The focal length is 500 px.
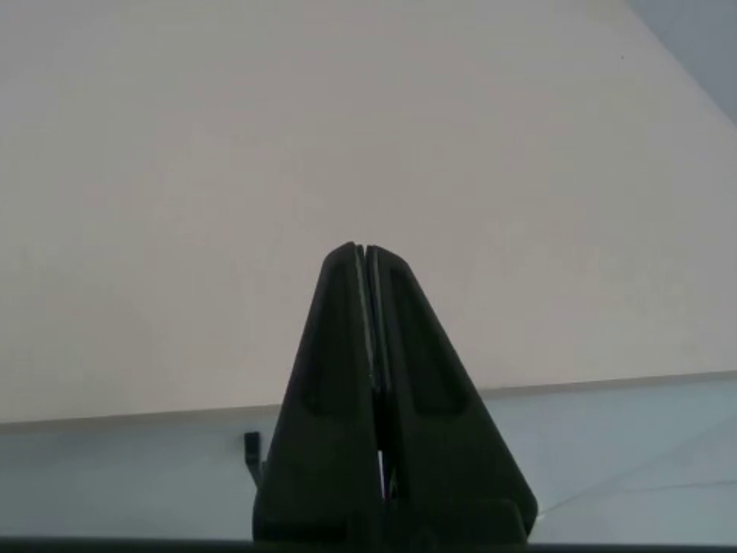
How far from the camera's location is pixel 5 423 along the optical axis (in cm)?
27.7

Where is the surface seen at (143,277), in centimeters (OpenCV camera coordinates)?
(-15.7, 0.1, 33.9)

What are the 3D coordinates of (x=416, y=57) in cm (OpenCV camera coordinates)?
(4.8, -22.3, 51.8)

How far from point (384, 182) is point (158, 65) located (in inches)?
10.36

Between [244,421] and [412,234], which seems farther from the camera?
[412,234]

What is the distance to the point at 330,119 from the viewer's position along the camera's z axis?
451 mm

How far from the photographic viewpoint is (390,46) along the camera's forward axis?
526 mm

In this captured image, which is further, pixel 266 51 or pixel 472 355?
pixel 266 51

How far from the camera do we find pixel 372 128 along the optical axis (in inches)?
17.66

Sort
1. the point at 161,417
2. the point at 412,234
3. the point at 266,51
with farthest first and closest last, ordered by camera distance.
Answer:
1. the point at 266,51
2. the point at 412,234
3. the point at 161,417

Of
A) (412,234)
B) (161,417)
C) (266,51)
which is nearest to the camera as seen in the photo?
(161,417)

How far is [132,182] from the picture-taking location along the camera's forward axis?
0.388 metres

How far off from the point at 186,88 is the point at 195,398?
0.308 meters

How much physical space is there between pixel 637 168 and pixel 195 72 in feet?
1.337

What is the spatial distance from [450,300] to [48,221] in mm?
301

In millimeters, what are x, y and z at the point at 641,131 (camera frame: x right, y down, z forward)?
(240, -129, 466)

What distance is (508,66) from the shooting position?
517 millimetres

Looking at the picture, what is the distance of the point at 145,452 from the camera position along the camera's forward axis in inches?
12.82

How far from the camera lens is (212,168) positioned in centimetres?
40.5

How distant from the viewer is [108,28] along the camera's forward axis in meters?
0.507

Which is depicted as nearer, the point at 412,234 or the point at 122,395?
the point at 122,395

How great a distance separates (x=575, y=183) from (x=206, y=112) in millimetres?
322

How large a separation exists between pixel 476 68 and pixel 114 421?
452 mm
